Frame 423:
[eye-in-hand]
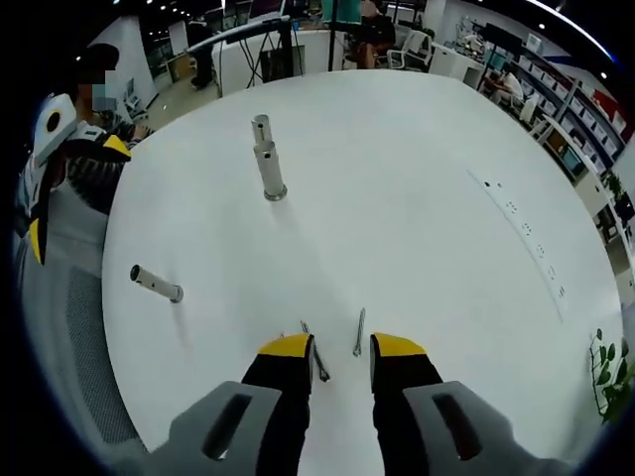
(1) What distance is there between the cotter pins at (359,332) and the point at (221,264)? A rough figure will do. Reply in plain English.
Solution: The cotter pins at (359,332) and the point at (221,264) sit about 14 cm from each other.
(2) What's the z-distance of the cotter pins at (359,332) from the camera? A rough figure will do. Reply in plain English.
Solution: The cotter pins at (359,332) lie at roughly 15 cm from the camera.
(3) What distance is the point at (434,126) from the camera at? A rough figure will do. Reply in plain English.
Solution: From the lens, the point at (434,126) is about 30 cm away.
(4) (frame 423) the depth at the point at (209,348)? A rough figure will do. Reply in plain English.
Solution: The depth of the point at (209,348) is 14 cm.
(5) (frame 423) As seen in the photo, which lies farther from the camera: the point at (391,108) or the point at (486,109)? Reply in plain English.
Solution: Of the point at (391,108) and the point at (486,109), the one sitting further away is the point at (486,109).
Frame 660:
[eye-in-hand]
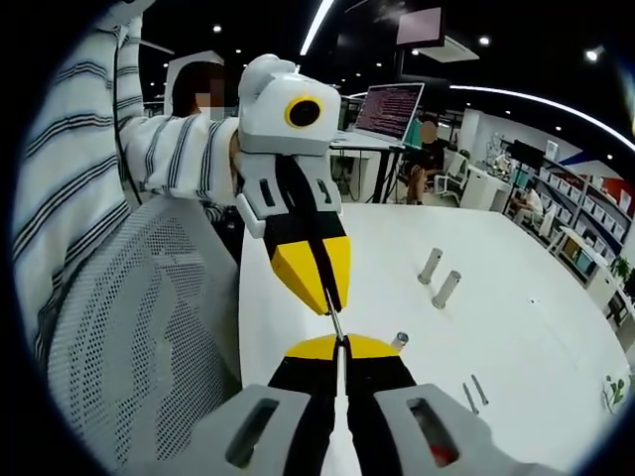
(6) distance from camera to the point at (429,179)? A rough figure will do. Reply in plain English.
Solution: The distance from the camera to the point at (429,179) is 223 cm.
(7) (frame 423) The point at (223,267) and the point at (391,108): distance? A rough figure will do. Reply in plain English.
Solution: The point at (223,267) and the point at (391,108) sit about 37 cm from each other.
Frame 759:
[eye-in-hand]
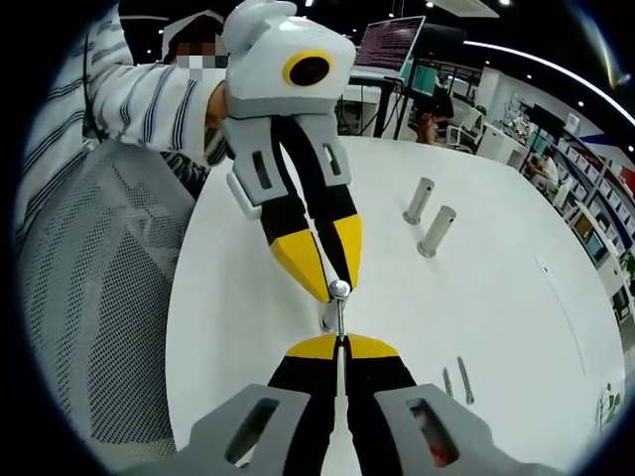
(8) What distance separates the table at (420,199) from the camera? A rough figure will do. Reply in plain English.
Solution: The distance between the lens and the table at (420,199) is 25 cm.
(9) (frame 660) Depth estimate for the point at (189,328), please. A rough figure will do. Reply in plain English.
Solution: Measured from the camera, the point at (189,328) is 18 cm away.
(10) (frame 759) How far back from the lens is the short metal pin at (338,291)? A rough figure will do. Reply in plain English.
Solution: The estimated depth of the short metal pin at (338,291) from the camera is 12 cm.
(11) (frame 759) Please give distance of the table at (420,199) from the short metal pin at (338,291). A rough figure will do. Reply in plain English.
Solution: The actual distance between the table at (420,199) and the short metal pin at (338,291) is close to 19 cm.
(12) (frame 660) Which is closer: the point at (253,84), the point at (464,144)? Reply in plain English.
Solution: Depth-wise, of the point at (253,84) and the point at (464,144), the nearer is the point at (253,84).
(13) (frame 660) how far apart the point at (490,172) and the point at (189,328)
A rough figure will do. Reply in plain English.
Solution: The direct distance between the point at (490,172) and the point at (189,328) works out to 497 cm.
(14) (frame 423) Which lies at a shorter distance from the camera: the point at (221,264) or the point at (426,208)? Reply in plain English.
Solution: The point at (221,264) and the point at (426,208) differ in depth, and the closer of them is the point at (221,264).
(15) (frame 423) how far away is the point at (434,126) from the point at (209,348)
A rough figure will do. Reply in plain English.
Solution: As the crow flies, the point at (209,348) to the point at (434,126) is 45 cm.
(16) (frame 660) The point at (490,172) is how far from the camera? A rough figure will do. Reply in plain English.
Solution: The distance between the lens and the point at (490,172) is 331 cm.
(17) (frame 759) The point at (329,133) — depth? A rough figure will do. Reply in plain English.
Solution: The depth at the point at (329,133) is 14 cm.
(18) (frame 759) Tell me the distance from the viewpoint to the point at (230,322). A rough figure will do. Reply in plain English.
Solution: The range from the camera to the point at (230,322) is 16 cm.
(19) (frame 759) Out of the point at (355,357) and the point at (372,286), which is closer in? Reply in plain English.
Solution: Comparing how far the point at (355,357) and the point at (372,286) are from the camera, the nearer is the point at (355,357).
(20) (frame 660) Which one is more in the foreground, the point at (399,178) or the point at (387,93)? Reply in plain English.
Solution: Of the two, the point at (399,178) and the point at (387,93), the one nearest the camera is the point at (387,93).
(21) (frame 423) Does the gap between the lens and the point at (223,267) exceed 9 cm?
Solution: yes
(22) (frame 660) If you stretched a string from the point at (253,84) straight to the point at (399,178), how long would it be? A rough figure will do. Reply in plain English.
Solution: The vector from the point at (253,84) to the point at (399,178) has a length of 241 cm.
